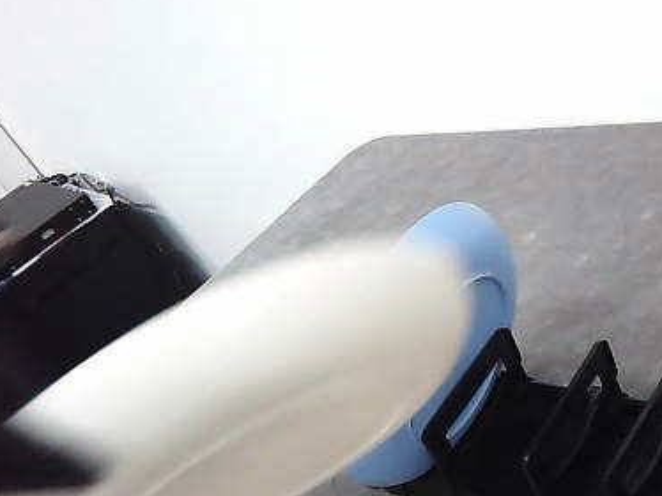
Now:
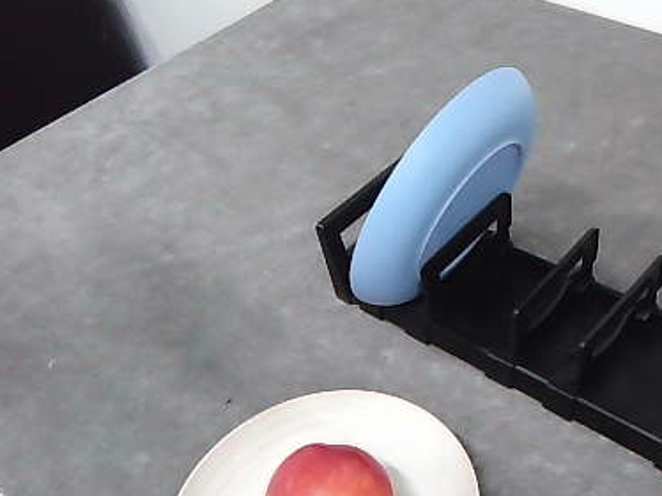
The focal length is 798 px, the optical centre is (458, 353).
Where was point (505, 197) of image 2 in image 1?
[503, 333]
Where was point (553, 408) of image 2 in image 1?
out of view
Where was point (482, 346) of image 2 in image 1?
out of view
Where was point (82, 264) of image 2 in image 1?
out of view
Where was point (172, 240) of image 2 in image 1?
hidden
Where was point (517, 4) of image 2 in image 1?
[510, 140]
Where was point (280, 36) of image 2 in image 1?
[295, 238]
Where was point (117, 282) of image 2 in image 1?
out of view
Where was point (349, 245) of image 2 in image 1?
hidden
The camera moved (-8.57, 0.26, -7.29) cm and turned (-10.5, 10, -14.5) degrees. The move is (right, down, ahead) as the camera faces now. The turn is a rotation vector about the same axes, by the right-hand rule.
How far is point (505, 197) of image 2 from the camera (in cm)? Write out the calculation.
Match in image 1: (503, 333)
Lens distortion: small
Corrected for the turn = (503, 333) rotated by (10.5, -10, 14.5) degrees = (386, 180)
Shift in x = 386 - 505 = -119 px
Pixels from centre = 386 - 458 = -72 px
Depth = (focal length × move right - pixels from centre × move ahead) / shift = (798 × (-8.57) - (-72) × (-7.29)) / (-119) = (-6838.86 - 524.88) / (-119) = -7363.74 / (-119) = 61.9 cm
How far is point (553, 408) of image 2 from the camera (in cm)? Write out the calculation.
Match in image 1: out of view, so can't triangulate
Estimated depth ≈ 56.5 cm
